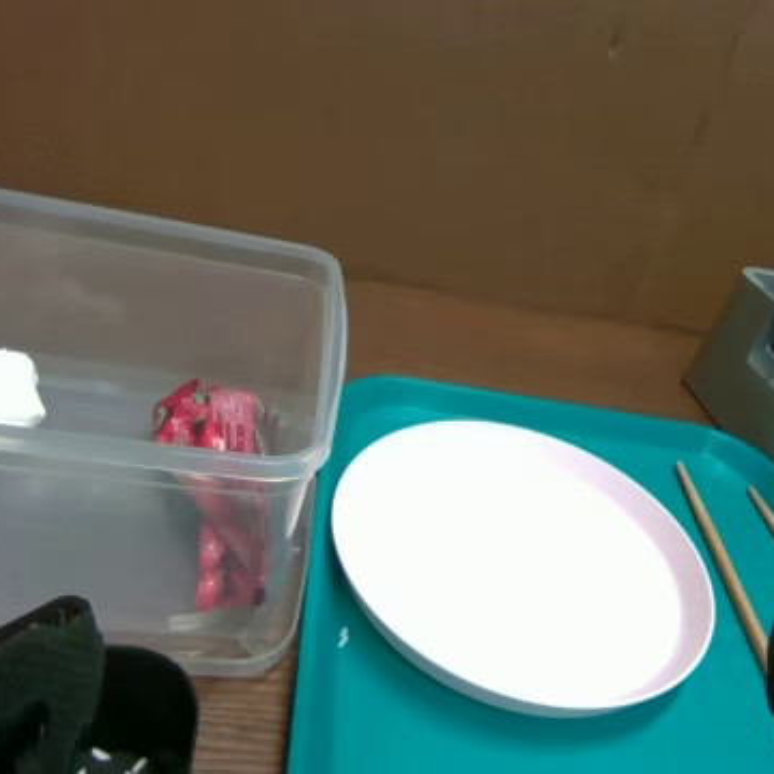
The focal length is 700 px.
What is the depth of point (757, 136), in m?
0.587
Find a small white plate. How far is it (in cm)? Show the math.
Position in the image: (525, 566)
Opposite edges: (340, 480), (698, 659)
Size in the image = sqrt((698 - 340)^2 + (659 - 480)^2) = 400 px
Actual size: about 18.0 cm
Depth = focal length * actual size / size in the image = 700 * 18.0 / 400 = 31.5 cm
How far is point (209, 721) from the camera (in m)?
0.247
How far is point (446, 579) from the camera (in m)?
0.322
